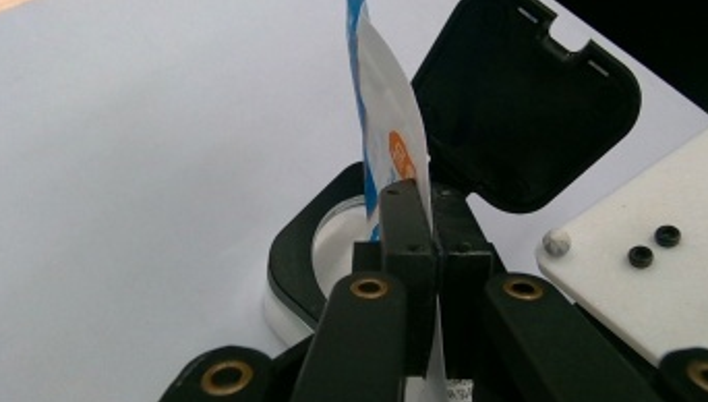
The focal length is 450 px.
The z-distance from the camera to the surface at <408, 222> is 4 inches.
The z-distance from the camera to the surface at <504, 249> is 11 inches.
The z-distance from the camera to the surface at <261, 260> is 10 inches.
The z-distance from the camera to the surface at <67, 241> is 9 inches.
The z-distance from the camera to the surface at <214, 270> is 10 inches.
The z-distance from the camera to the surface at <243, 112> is 11 inches.
